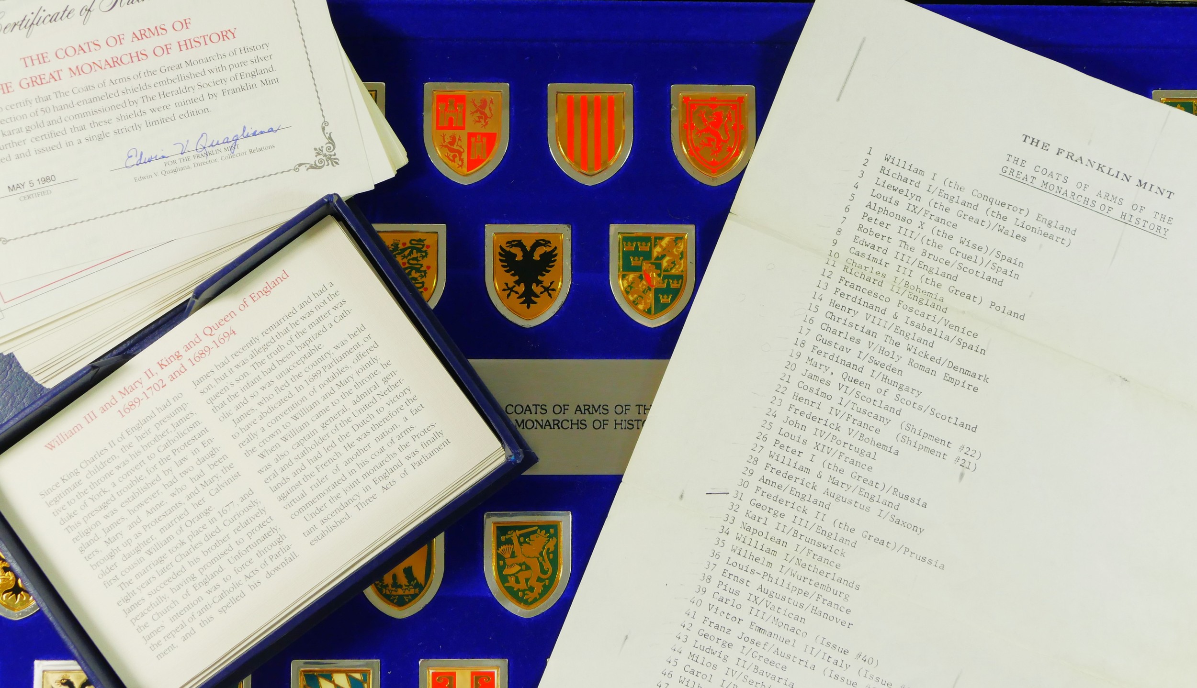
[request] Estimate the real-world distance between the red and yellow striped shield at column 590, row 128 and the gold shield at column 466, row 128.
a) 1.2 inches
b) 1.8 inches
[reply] b
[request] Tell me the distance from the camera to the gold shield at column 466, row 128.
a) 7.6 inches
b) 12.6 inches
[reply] b
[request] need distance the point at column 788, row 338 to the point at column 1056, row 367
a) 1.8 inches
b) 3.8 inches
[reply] b
